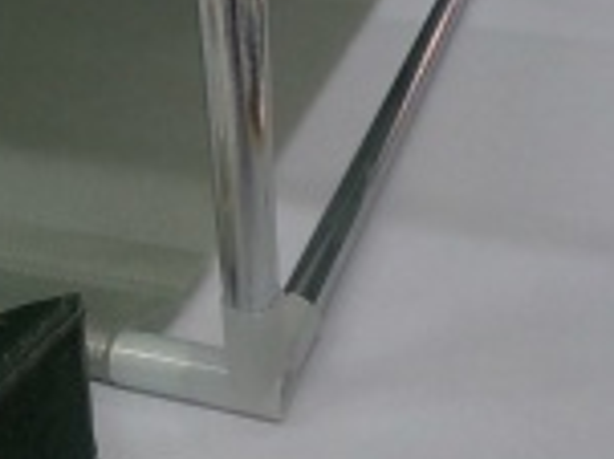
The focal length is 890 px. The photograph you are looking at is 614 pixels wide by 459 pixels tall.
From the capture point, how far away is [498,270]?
0.691ft

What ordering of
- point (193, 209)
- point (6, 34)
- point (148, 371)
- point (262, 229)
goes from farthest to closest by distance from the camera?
point (6, 34)
point (193, 209)
point (148, 371)
point (262, 229)

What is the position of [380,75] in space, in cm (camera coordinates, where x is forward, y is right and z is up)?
(29.9, 2.5, 5.1)

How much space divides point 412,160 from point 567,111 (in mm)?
59

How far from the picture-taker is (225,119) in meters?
0.14

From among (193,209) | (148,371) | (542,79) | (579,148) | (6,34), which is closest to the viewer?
(148,371)

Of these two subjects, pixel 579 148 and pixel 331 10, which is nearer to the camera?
pixel 579 148

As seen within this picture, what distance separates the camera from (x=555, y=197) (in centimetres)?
23.7

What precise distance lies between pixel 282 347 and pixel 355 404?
0.78 inches

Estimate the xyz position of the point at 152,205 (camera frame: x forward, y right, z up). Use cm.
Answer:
(23.5, -4.0, 0.6)

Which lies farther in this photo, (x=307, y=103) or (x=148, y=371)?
(x=307, y=103)

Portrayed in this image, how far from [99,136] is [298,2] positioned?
0.12 m

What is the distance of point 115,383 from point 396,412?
5.7 cm

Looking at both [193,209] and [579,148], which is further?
[579,148]

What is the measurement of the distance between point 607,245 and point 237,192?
11.3cm

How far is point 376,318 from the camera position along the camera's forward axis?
0.20m

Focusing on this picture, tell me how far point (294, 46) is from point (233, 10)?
19.2 cm

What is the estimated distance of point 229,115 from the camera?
0.14 m

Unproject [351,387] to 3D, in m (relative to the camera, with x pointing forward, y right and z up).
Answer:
(0.178, 0.009, -0.032)

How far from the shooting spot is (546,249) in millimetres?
217

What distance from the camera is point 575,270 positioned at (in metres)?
0.21

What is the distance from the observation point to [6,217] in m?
0.23

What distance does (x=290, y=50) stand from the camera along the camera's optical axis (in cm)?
31.6
